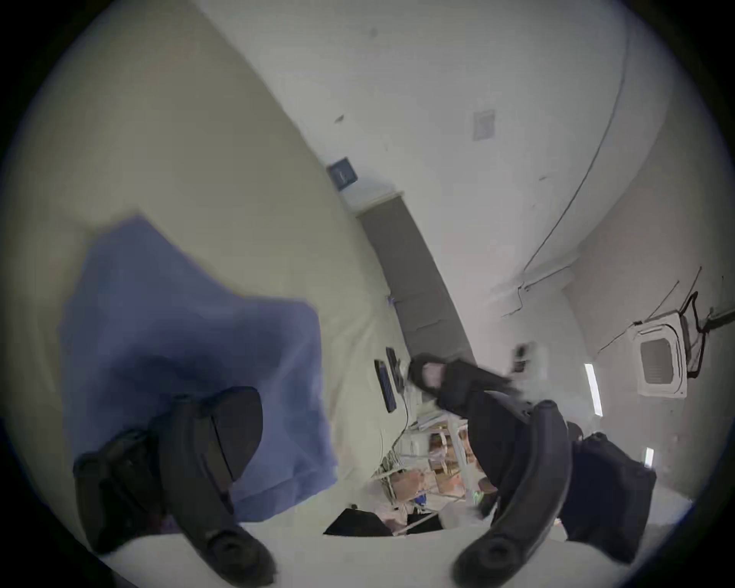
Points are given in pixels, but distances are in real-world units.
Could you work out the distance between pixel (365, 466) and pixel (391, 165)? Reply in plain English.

The direct distance between pixel (365, 466) and pixel (391, 165) works out to 134.3 centimetres.

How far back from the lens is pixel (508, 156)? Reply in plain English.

The depth of pixel (508, 156) is 117.7 centimetres.

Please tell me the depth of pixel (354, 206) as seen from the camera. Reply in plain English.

From where the picture was taken, pixel (354, 206) is about 133.1 centimetres away.

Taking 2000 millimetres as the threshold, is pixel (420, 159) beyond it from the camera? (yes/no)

no

